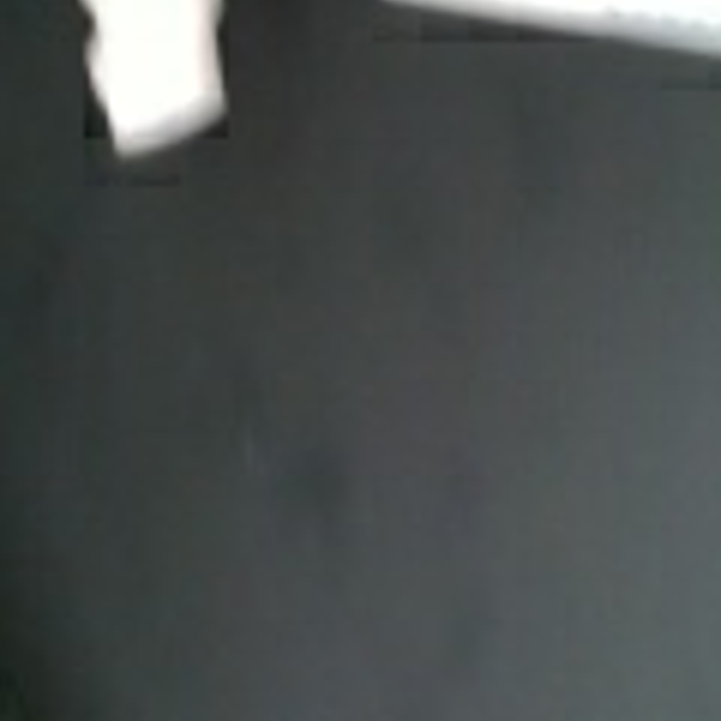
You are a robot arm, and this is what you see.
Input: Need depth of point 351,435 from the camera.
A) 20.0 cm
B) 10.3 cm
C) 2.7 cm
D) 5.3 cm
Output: A) 20.0 cm
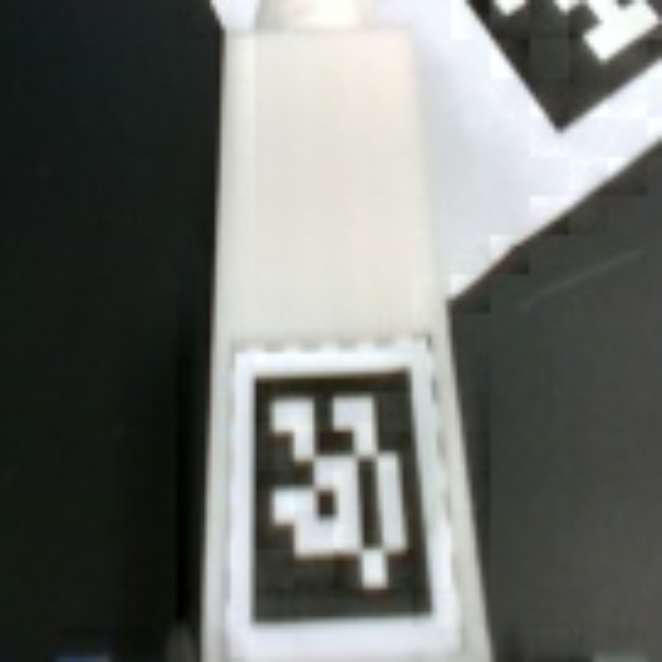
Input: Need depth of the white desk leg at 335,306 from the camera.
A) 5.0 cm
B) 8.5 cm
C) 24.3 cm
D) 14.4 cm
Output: B) 8.5 cm
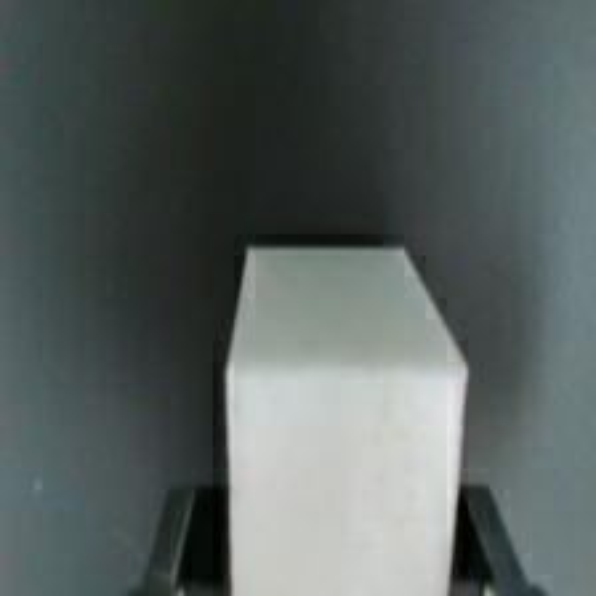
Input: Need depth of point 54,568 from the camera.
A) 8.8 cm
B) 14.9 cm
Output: B) 14.9 cm
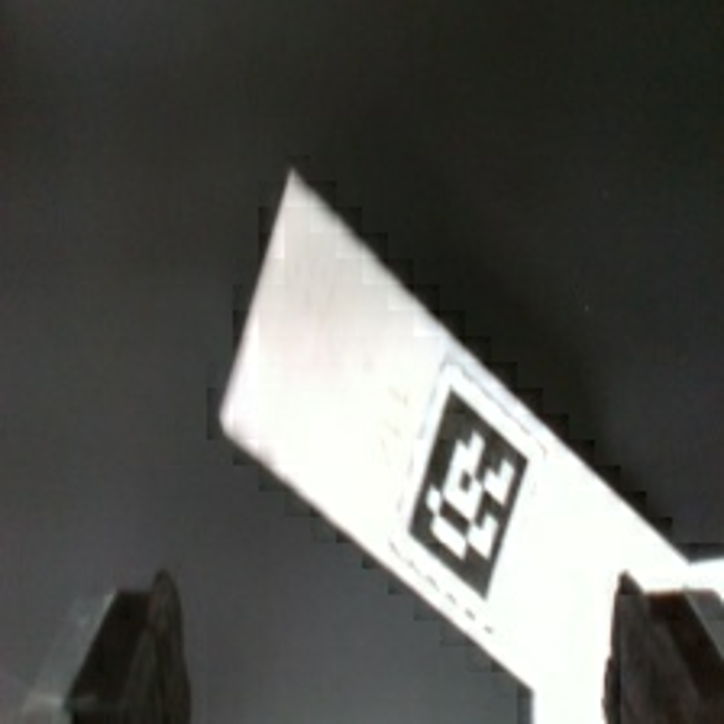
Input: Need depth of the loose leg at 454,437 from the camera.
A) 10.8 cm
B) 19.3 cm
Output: A) 10.8 cm
